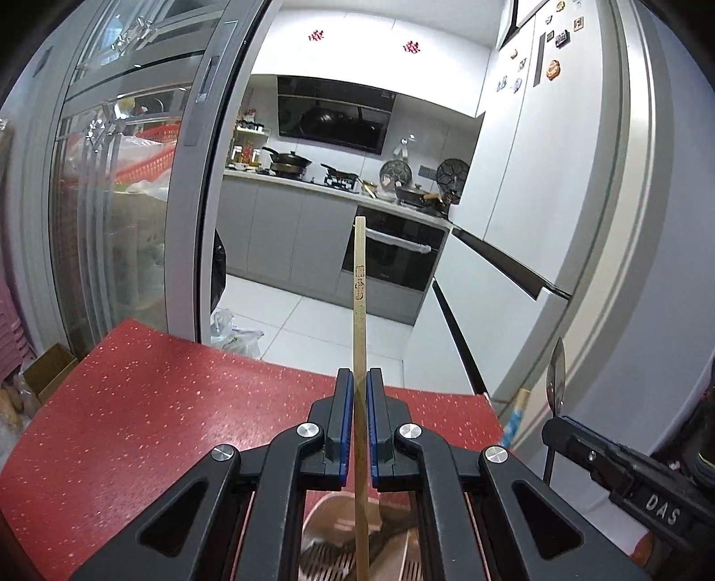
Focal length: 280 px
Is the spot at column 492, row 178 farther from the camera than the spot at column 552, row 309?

Yes

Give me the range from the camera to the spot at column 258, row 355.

The range from the camera to the spot at column 258, row 355 is 1.072m.

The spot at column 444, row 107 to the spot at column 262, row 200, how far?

The segment joining the spot at column 444, row 107 and the spot at column 262, row 200 has a length of 1.374m.

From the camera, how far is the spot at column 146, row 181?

The distance between the camera and the spot at column 146, row 181 comes out to 0.416m.

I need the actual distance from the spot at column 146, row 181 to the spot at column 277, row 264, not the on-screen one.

The vector from the spot at column 146, row 181 to the spot at column 277, row 264 has a length of 1.437m.

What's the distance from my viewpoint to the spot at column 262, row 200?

Along the camera's viewing axis, the spot at column 262, row 200 is 1.671m out.

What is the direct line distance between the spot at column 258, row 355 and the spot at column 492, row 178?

The vector from the spot at column 258, row 355 to the spot at column 492, row 178 has a length of 1.124m.

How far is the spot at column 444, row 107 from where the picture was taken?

The z-distance from the camera to the spot at column 444, row 107 is 1.414m.

